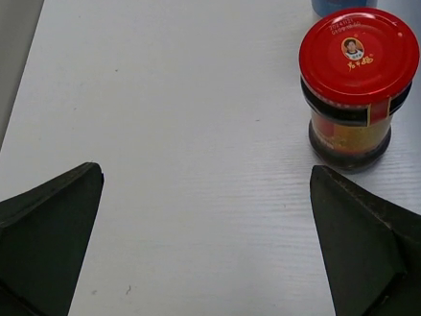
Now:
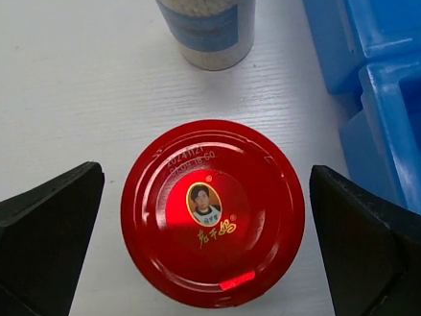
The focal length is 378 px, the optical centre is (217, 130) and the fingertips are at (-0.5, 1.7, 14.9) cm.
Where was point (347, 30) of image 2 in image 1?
out of view
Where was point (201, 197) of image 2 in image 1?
[351, 45]
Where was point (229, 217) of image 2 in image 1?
[368, 55]
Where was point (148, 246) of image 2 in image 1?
[316, 71]
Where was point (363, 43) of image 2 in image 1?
out of view
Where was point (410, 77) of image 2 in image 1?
out of view
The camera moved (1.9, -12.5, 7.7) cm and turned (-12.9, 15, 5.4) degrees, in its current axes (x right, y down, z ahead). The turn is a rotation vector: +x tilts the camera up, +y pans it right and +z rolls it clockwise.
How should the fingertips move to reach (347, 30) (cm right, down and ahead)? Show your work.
In image 1: out of view, so can't triangulate
Depth: about 17.2 cm
Right of the camera = (x - centre x) * depth / focal length = (347 - 217) * 17.2 / 378 = 5.9 cm
Down from the camera = (y - centre y) * depth / focal length = (30 - 130) * 17.2 / 378 = -4.6 cm
Offset = (right, down, depth) - fingertips = (5.9, -4.6, 17.2) - (-0.5, 1.7, 14.9) = (6.4, -6.3, 2.3) cm
Would the fingertips close on that exact spot? no
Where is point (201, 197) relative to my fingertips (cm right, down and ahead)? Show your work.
In image 1: (351, 45)
Lens distortion: small
Without the rotation = (351, 45) rotated by (12.9, -15, -5.4) degrees = (240, -52)
Disparity in y = -52 - 197 = -249 px
Pixels from centre = -52 - 130 = -182 px
Depth = (focal length * move down - pixels from centre * move ahead) / disparity = (378 * (-12.5) - (-182) * 7.7) / (-249) = (-4725 - (-1401.4)) / (-249) = -3323.6 / (-249) = 13.3 cm
Right of the camera = (x - centre x) * depth / focal length = (201 - 217) * 13.3 / 378 = -0.6 cm
Down from the camera = (y - centre y) * depth / focal length = (197 - 130) * 13.3 / 378 = 2.4 cm
Offset = (right, down, depth) - fingertips = (-0.6, 2.4, 13.3) - (-0.5, 1.7, 14.9) = (-0.1, 0.7, -1.6) cm
Would the fingertips close on that exact spot? yes
